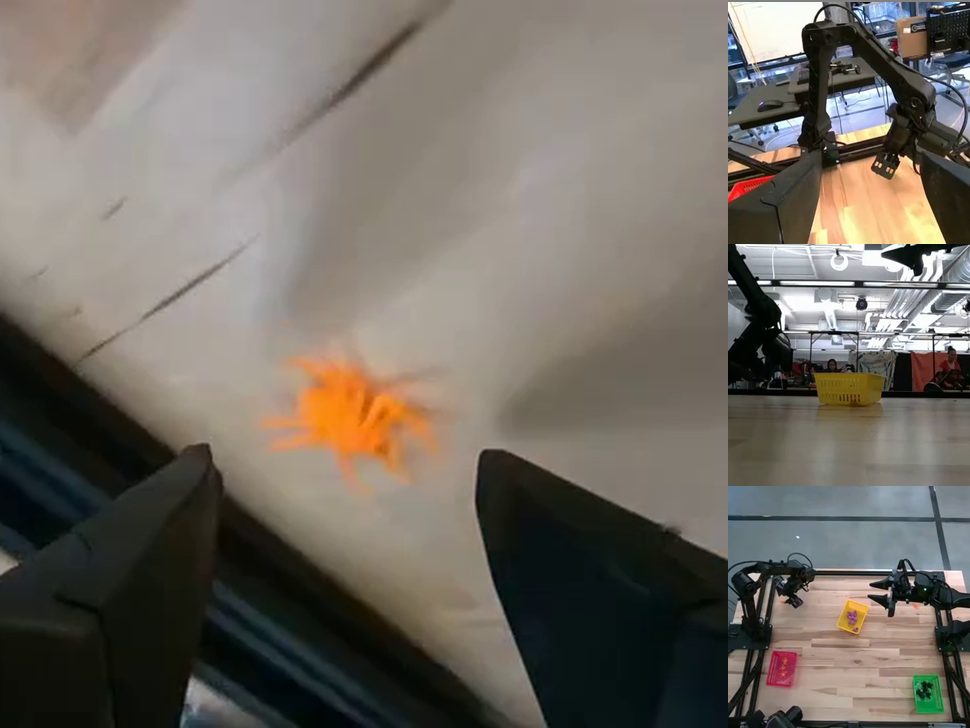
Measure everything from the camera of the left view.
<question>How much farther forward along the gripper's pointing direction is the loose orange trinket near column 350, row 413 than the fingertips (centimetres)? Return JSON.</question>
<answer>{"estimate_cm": 0.7}</answer>
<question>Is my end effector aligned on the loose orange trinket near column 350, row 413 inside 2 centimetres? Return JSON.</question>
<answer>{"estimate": true}</answer>
